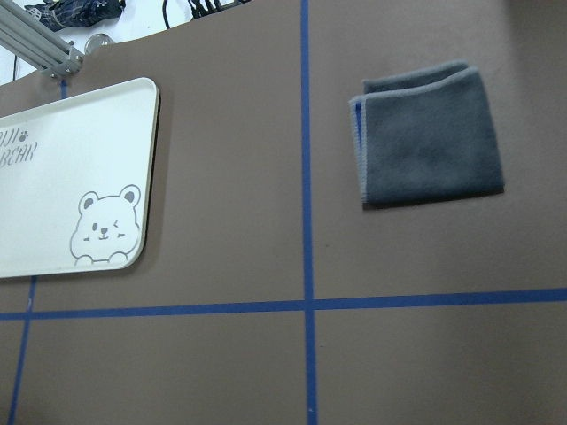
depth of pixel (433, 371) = 34.3 centimetres
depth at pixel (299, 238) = 42.3 centimetres
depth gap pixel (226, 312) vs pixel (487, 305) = 8.9 centimetres
